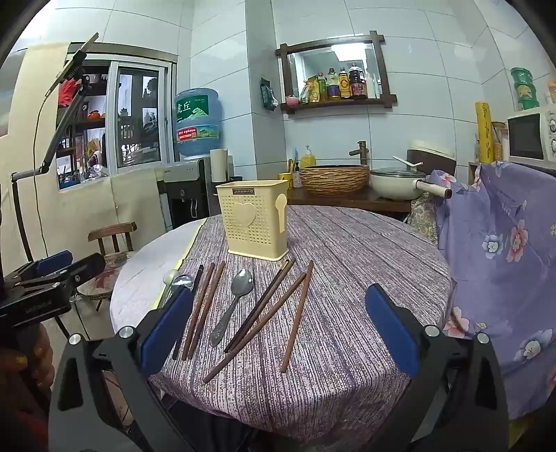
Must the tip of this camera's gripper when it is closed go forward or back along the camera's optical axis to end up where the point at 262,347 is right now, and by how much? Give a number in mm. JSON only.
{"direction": "forward", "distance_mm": 89}

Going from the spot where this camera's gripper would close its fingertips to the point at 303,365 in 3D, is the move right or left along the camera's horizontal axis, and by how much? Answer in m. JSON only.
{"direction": "right", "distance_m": 0.026}

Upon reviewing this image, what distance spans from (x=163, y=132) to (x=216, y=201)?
1.968 ft

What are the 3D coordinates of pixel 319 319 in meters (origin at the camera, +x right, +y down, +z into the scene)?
(0.055, 0.123, 0.257)

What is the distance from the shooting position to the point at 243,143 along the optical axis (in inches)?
45.02

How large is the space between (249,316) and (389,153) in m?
1.285

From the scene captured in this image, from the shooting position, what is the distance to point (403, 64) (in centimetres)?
89.5

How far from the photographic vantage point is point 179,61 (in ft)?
3.402

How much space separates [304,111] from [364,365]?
1.467 m

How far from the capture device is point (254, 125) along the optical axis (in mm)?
1102

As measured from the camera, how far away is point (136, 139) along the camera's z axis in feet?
3.249

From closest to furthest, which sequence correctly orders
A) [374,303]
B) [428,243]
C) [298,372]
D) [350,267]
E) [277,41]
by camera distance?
1. [374,303]
2. [298,372]
3. [350,267]
4. [428,243]
5. [277,41]

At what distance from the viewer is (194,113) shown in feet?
3.149

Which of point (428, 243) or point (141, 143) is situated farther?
point (141, 143)

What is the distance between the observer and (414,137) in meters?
1.046

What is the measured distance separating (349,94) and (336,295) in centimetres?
122.8

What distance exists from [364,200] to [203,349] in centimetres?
86.9

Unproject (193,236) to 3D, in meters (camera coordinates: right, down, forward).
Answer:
(-0.247, 0.034, 0.595)

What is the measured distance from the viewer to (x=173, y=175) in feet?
3.469

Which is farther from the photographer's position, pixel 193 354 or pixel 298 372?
pixel 193 354

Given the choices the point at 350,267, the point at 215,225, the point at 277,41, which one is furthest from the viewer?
the point at 277,41

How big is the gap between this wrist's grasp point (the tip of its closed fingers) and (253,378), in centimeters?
12.9

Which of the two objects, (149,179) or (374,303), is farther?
(149,179)

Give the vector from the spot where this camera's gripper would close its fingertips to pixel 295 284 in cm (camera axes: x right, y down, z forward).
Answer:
(2.8, 5.9, 20.7)

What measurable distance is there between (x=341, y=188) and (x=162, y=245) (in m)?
0.798

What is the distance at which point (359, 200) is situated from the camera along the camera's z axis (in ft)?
2.956

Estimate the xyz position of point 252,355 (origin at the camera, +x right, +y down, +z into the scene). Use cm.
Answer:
(-2.9, 14.5, 20.6)
